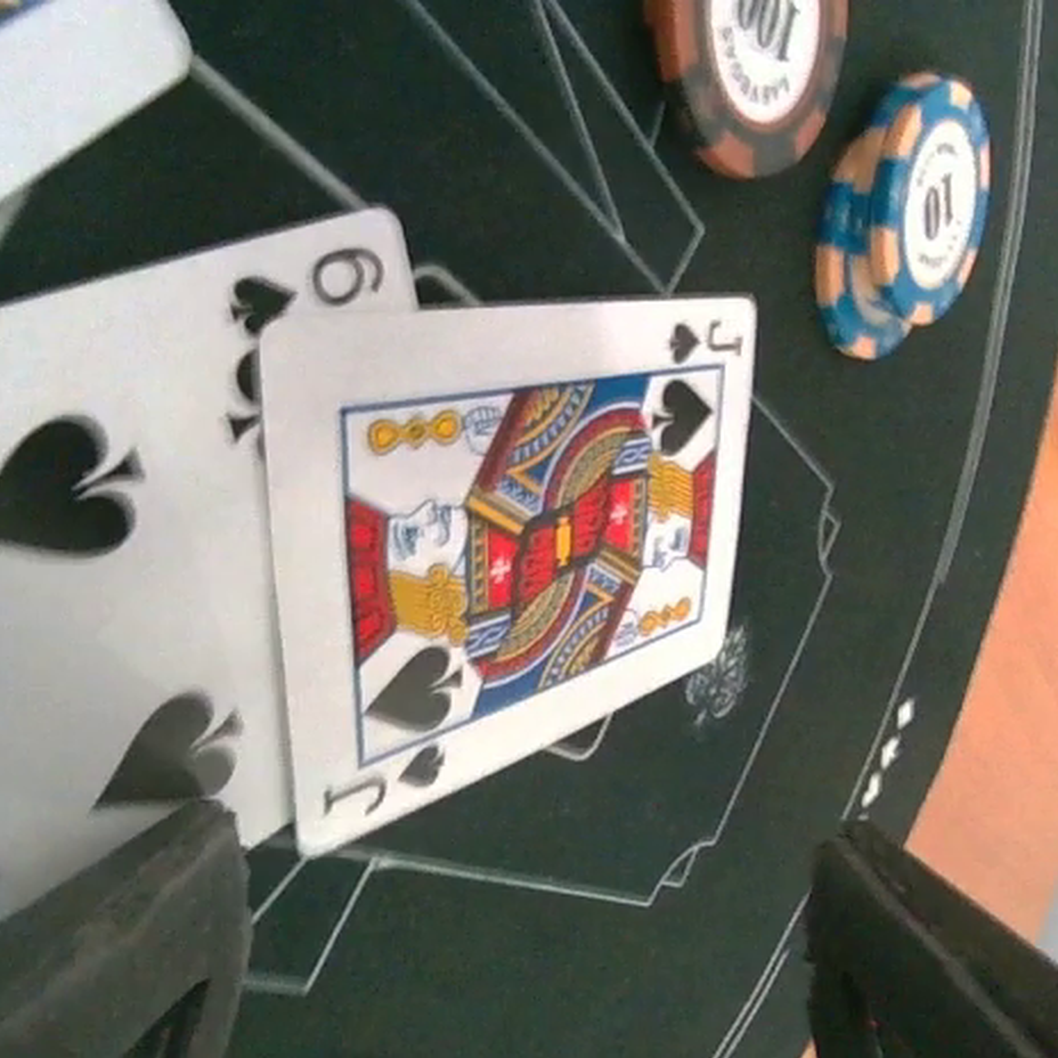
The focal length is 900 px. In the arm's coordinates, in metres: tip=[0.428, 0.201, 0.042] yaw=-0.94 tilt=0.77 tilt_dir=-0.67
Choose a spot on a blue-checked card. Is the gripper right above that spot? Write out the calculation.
Blue-checked card: pixel (507, 484)
Going straight down, the gripper lands at: (407, 777)
Offset right in the picture ≈ 0.016 m
Offset up in the picture ≈ 0.035 m
Picture right, in the arm's axes = (cos(yaw), sin(yaw)) = (cos(-0.94), sin(-0.94)) = (0.590, -0.808)
Picture up, in the arm's axes = (-sin(yaw), cos(yaw)) = (0.808, 0.590)
Move = offset right * picture right + offset up * picture up = 0.016 * (0.590, -0.808) + 0.035 * (0.808, 0.590) = (0.038, 0.008) m
Target = tip + move = (0.428, 0.201) + (0.038, 0.008) = (0.466, 0.209) m
Distance to move = sqrt(0.038^2 + 0.008^2) = 0.039 m
Lined up (within 0.02 m)? 0.039 >= 0.02, so no
